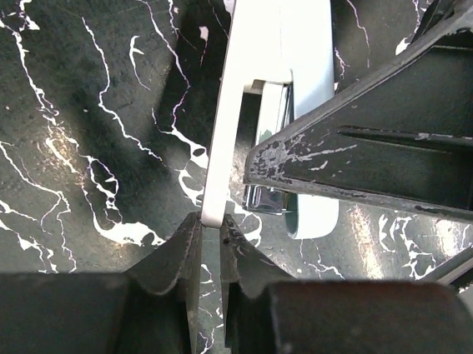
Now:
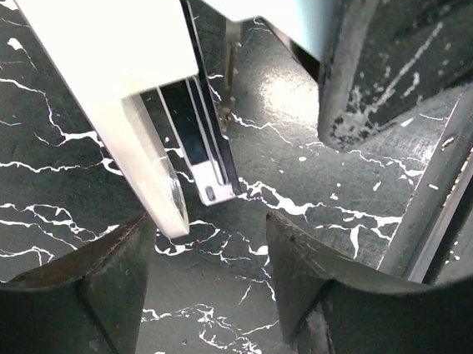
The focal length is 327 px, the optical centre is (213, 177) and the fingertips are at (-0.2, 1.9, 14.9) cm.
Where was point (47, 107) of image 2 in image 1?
[181, 98]
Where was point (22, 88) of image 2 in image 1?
[177, 68]
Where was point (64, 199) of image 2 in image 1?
[125, 175]
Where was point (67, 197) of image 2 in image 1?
[129, 175]
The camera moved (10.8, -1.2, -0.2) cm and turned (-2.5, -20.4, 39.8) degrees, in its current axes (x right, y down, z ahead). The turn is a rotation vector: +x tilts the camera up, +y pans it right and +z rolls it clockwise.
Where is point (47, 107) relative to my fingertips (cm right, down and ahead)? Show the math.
In image 1: (181, 98)
Lens distortion: small
With the camera's turn undone = (181, 98) rotated by (2.5, 20.4, -39.8) degrees = (241, 84)
Shift in x = 241 - 47 = 194 px
Pixels from centre = 241 - 213 = 28 px
Depth = (focal length * move right - pixels from centre * move ahead) / shift = (327 * 10.8 - 28 * (-0.2)) / 194 = (3531.6 - (-5.6)) / 194 = 3537.2 / 194 = 18.2 cm
Right of the camera = (x - centre x) * depth / focal length = (47 - 213) * 18.2 / 327 = -9.2 cm
Down from the camera = (y - centre y) * depth / focal length = (107 - 177) * 18.2 / 327 = -3.9 cm
From the fingertips = (right, down, depth) - fingertips = (-9.2, -3.9, 18.2) - (-0.2, 1.9, 14.9) = (-9.0, -5.8, 3.3) cm
Between the fingers? no
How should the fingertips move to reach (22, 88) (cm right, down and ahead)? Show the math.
In image 1: (177, 68)
Lens distortion: small
With the camera's turn undone = (177, 68) rotated by (2.5, 20.4, -39.8) degrees = (219, 64)
Shift in x = 219 - 22 = 197 px
Pixels from centre = 219 - 213 = 6 px
Depth = (focal length * move right - pixels from centre * move ahead) / shift = (327 * 10.8 - 6 * (-0.2)) / 197 = (3531.6 - (-1.2)) / 197 = 3532.8 / 197 = 17.9 cm
Right of the camera ~ -10.6 cm
Down from the camera ~ -5.0 cm
From the fingertips = (right, down, depth) - fingertips = (-10.6, -5.0, 17.9) - (-0.2, 1.9, 14.9) = (-10.4, -6.9, 3.0) cm
Between the fingers? no
